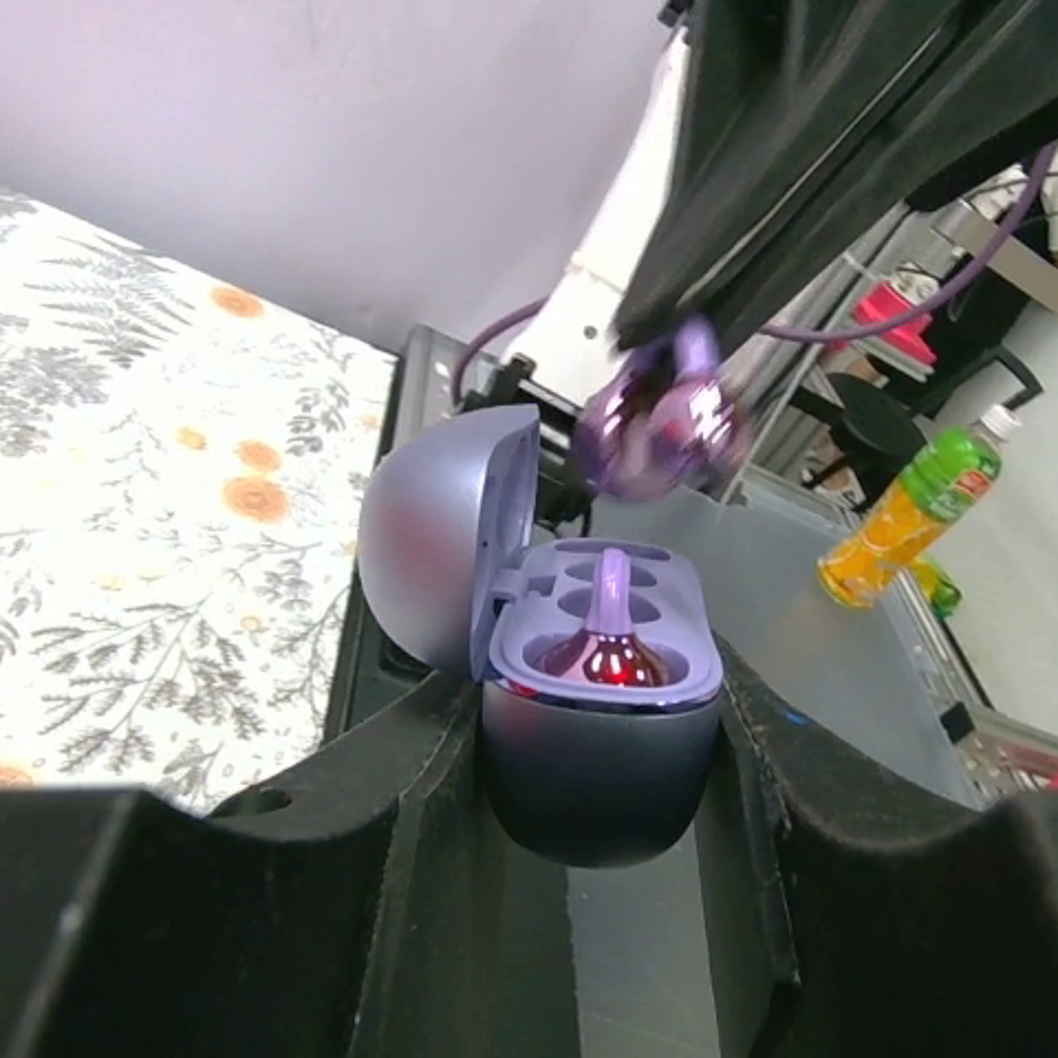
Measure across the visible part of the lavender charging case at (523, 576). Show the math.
Physical size ~ 5.5 cm
Edge pixels: (432, 426), (681, 833)
Apparent size = sqrt((681 - 432)**2 + (833 - 426)**2) = 477 px
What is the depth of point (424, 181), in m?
0.67
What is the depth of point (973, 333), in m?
1.85
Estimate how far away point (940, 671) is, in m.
0.82
